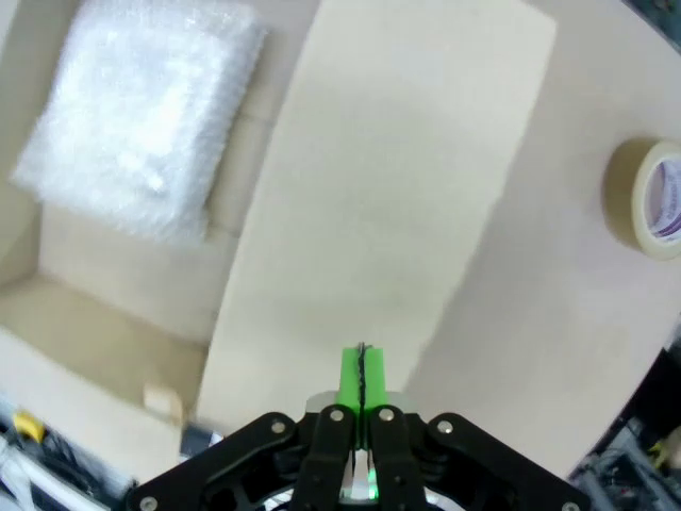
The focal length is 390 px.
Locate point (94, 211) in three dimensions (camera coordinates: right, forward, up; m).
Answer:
(-0.183, 0.239, 0.040)

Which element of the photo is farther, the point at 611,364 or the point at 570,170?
the point at 611,364

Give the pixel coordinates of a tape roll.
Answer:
(648, 196)

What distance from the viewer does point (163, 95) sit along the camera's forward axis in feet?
0.725

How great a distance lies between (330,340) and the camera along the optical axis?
22.5 cm

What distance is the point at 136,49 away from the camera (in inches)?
8.26

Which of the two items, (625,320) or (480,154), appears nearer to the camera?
(480,154)

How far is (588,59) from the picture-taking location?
25.4 centimetres

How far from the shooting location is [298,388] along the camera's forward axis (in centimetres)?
23.8

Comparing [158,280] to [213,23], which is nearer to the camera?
[213,23]

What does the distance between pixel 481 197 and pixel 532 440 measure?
13.31 inches

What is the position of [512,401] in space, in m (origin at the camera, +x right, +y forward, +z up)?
(0.183, 0.357, -0.146)

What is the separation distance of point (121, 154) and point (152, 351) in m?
0.177

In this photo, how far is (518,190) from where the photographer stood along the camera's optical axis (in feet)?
0.965

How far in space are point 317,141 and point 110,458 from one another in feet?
1.110

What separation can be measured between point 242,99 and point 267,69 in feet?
0.104

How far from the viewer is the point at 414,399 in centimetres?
35.8

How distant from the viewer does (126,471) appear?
0.287 metres
